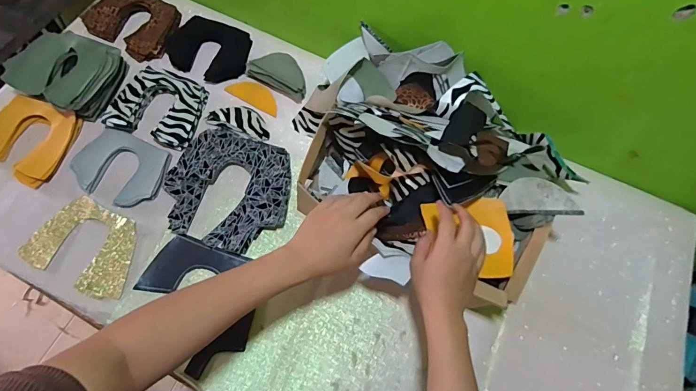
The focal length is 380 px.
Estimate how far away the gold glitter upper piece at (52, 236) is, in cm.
59.4
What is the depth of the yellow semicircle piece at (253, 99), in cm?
72.4
